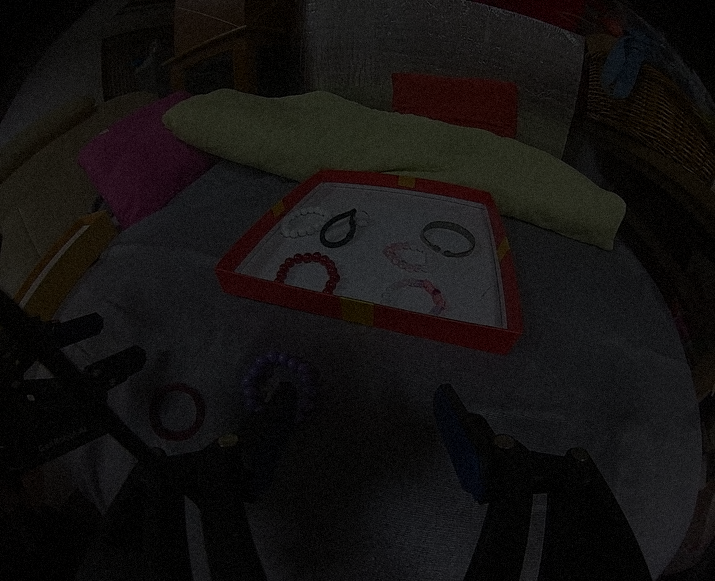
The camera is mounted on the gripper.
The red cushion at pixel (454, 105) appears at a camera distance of 0.617 m.
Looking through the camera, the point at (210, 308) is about 0.230 m away.
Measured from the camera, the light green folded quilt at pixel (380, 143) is 0.364 m away.
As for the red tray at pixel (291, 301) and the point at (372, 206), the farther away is the point at (372, 206).
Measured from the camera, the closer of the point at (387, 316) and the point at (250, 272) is the point at (387, 316).
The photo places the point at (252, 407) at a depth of 0.167 m.
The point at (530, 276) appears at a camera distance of 0.266 m.
